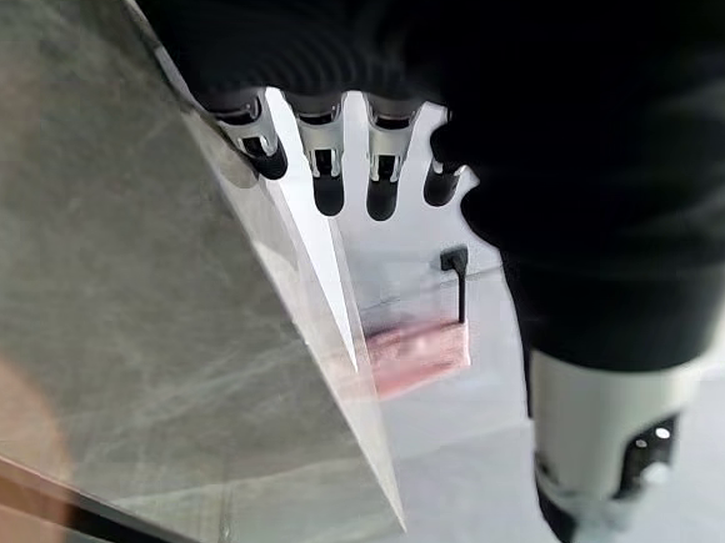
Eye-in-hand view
**Depth of pixel (x=125, y=450) from the viewer? [mm] Digits only.**
203

**Depth of pixel (x=274, y=149) from the viewer? [mm] Digits only.**
132

**Depth of pixel (x=108, y=144) from the viewer? [mm] Digits only.**
90

**Depth of pixel (x=673, y=443) from the viewer? [mm] Digits only.**
91

**Depth of pixel (x=189, y=393) from the viewer? [mm] Digits only.**
181

**Depth of pixel (x=223, y=202) from the viewer? [mm] Digits only.**
100

**How far from the camera would you say pixel (x=551, y=472) is? [mm] Digits only.**
102

**How far off is pixel (x=673, y=443) from pixel (x=223, y=202)? [mm] Digits only.**
125

